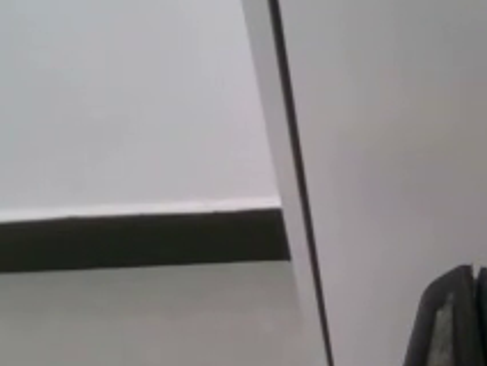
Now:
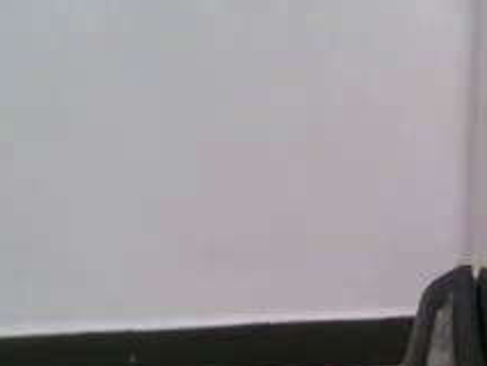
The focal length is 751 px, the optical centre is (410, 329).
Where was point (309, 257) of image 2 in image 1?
[118, 141]
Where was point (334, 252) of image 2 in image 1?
[149, 136]
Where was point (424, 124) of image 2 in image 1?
out of view
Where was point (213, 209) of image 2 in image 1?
out of view
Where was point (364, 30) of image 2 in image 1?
out of view
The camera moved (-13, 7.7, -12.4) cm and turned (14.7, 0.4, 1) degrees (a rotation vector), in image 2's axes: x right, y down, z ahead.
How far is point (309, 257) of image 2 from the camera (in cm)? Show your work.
Same point in image 1: (118, 141)
Lens distortion: small
Corrected for the turn = (118, 141) rotated by (-14.7, -0.4, -1) degrees = (119, 342)
Disparity in x = 119 - 309 = -190 px
Pixels from centre = 119 - 410 = -291 px
Depth = (focal length * move right - pixels from centre * move ahead) / disparity = (751 * (-13) - (-291) * (-12.4)) / (-190) = (-9763 - 3608.4) / (-190) = -13371.4 / (-190) = 70.4 cm
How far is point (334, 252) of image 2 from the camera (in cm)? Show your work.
Same point in image 1: (149, 136)
Lens distortion: small
Corrected for the turn = (149, 136) rotated by (-14.7, -0.4, -1) degrees = (150, 337)
Disparity in x = 150 - 334 = -184 px
Pixels from centre = 150 - 410 = -260 px
Depth = (focal length * move right - pixels from centre * move ahead) / disparity = (751 * (-13) - (-260) * (-12.4)) / (-184) = (-9763 - 3224) / (-184) = -12987 / (-184) = 70.6 cm
